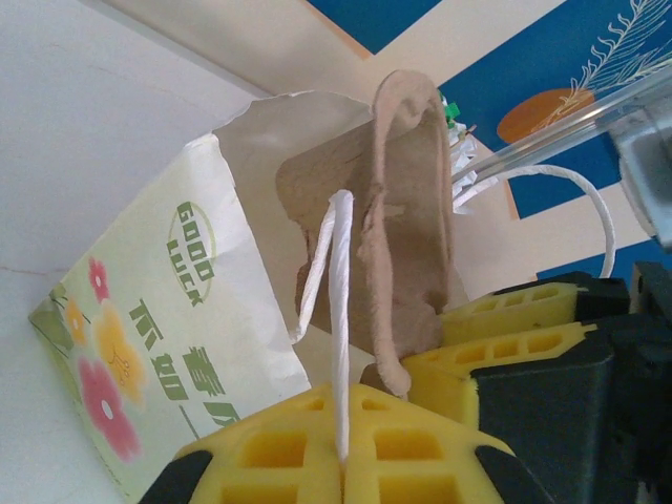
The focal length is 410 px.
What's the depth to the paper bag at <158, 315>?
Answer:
17.1 centimeters
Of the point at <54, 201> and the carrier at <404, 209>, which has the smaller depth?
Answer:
the carrier at <404, 209>
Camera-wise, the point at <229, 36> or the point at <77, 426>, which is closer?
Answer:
the point at <77, 426>
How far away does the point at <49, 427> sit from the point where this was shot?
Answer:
28.4 centimeters
